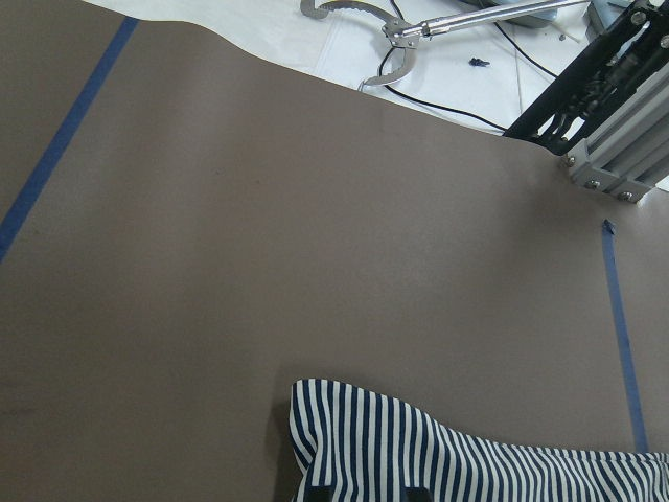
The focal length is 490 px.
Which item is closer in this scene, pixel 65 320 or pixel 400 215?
pixel 65 320

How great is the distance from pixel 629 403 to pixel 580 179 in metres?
0.181

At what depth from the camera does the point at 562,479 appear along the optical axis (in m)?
0.281

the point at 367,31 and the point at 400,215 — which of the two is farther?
the point at 367,31

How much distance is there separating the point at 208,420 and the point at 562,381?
22.5 centimetres

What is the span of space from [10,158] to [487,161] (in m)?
0.337

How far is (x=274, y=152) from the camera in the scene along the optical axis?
34.2 cm

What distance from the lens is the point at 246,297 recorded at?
286 millimetres

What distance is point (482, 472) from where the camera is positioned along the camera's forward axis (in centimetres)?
26.2

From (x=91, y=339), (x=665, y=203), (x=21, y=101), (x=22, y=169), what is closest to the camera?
(x=91, y=339)

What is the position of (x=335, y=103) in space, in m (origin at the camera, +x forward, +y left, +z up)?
(0.382, 0.000, 0.118)

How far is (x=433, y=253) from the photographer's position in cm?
33.9

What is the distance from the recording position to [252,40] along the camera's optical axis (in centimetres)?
54.9

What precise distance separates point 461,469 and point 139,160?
264 millimetres

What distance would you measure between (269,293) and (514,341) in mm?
166

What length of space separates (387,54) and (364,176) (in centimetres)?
30.6

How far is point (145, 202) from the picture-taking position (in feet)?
0.974

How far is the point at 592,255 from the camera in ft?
1.247

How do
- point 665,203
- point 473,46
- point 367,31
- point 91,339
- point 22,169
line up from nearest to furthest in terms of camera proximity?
point 91,339 < point 22,169 < point 665,203 < point 367,31 < point 473,46

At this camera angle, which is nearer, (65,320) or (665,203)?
(65,320)

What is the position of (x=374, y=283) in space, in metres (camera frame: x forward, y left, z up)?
(0.314, -0.026, -0.020)

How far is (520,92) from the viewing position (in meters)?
0.636

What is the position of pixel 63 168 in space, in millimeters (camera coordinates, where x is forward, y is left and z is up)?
(292, 164, 51)
